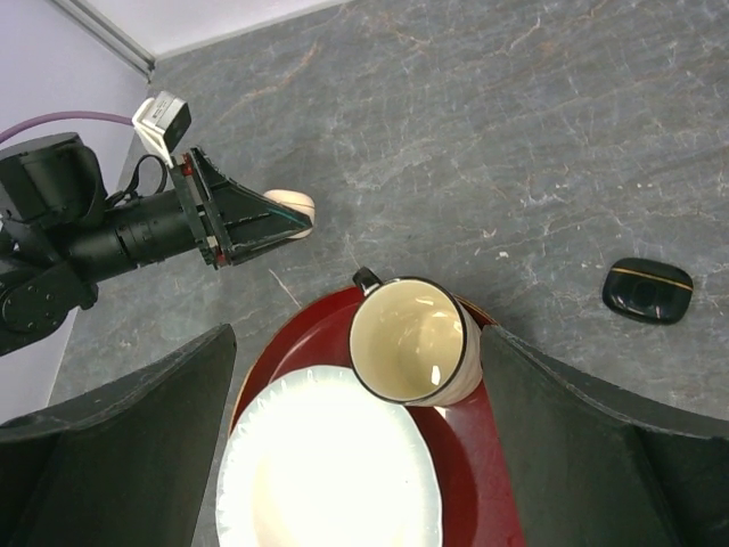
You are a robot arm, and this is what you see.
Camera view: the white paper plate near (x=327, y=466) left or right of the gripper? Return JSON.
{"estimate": "left"}

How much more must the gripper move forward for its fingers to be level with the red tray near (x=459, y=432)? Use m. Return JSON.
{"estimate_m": 0.053}

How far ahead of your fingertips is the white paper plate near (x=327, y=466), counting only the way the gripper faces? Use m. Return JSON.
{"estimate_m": 0.042}

